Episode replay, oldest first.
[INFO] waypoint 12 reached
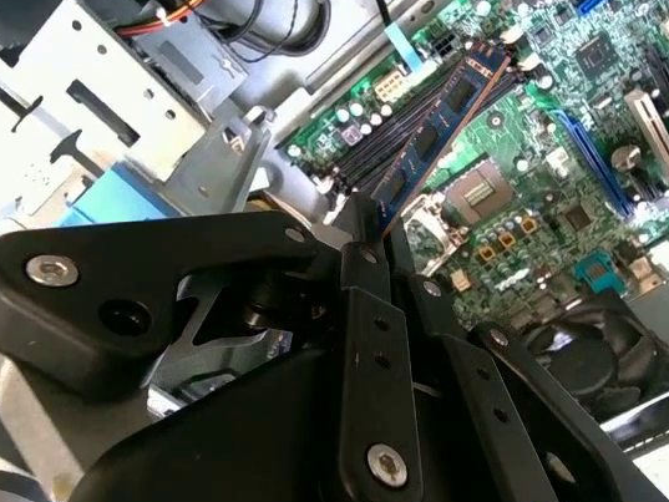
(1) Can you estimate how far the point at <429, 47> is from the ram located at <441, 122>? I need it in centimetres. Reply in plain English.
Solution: Measured point to point, the ram located at <441, 122> and the point at <429, 47> are 19.1 centimetres apart.
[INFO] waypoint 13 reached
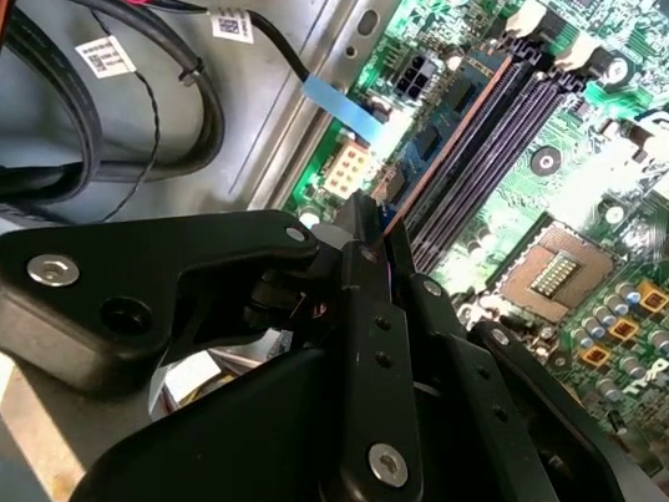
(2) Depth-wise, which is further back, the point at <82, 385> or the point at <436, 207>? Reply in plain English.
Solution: Between the point at <82, 385> and the point at <436, 207>, the greater distance from the camera belongs to the point at <436, 207>.
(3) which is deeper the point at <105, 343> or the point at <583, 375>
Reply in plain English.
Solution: Between the point at <105, 343> and the point at <583, 375>, the one lying at greater depth is the point at <583, 375>.
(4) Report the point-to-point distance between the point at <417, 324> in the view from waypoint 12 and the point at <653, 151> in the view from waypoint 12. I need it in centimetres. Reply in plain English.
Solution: The actual distance between the point at <417, 324> in the view from waypoint 12 and the point at <653, 151> in the view from waypoint 12 is close to 31.7 centimetres.
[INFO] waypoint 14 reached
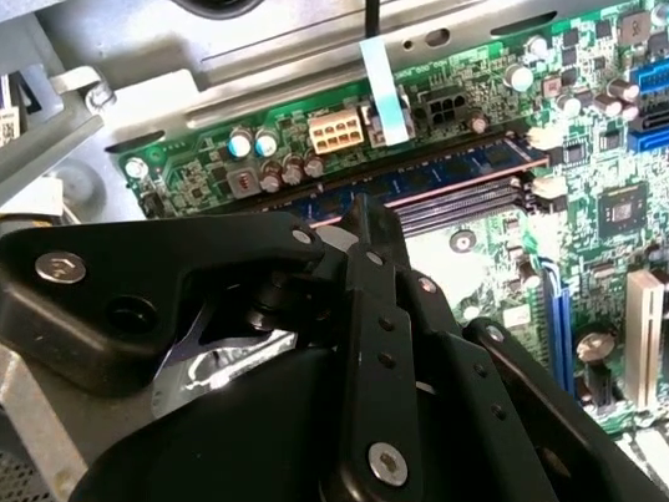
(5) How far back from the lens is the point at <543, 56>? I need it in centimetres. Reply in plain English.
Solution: The range from the camera to the point at <543, 56> is 17.8 centimetres.
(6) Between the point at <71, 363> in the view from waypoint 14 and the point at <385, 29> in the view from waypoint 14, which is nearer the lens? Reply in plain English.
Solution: The point at <385, 29> in the view from waypoint 14 and the point at <71, 363> in the view from waypoint 14 differ in depth, and the closer of them is the point at <71, 363> in the view from waypoint 14.
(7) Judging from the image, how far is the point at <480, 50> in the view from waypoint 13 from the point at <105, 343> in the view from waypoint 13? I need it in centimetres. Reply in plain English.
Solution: The straight-line distance between the point at <480, 50> in the view from waypoint 13 and the point at <105, 343> in the view from waypoint 13 is 14.9 centimetres.
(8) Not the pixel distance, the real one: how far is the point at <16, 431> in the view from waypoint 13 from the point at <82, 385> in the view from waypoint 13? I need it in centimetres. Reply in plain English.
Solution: As the crow flies, the point at <16, 431> in the view from waypoint 13 to the point at <82, 385> in the view from waypoint 13 is 1.1 centimetres.
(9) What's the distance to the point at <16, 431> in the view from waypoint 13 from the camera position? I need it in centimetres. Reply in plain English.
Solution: The camera is separated from the point at <16, 431> in the view from waypoint 13 by 6.6 centimetres.
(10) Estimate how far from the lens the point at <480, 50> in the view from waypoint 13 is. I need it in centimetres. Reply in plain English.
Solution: Along the camera's viewing axis, the point at <480, 50> in the view from waypoint 13 is 16.3 centimetres out.
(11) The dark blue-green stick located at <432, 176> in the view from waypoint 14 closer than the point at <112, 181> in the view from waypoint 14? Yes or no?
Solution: Yes
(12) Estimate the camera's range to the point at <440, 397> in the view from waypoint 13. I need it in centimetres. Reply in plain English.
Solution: From the lens, the point at <440, 397> in the view from waypoint 13 is about 8.9 centimetres away.
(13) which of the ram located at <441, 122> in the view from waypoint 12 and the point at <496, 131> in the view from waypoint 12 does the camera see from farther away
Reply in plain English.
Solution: Of the ram located at <441, 122> in the view from waypoint 12 and the point at <496, 131> in the view from waypoint 12, the one farther from the camera is the point at <496, 131> in the view from waypoint 12.
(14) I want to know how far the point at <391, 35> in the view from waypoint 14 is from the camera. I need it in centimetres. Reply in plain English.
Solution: Relative to the camera, the point at <391, 35> in the view from waypoint 14 sits at a depth of 18.1 centimetres.
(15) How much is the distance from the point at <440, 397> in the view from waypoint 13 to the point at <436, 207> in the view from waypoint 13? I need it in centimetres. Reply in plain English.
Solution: The straight-line distance between the point at <440, 397> in the view from waypoint 13 and the point at <436, 207> in the view from waypoint 13 is 11.6 centimetres.
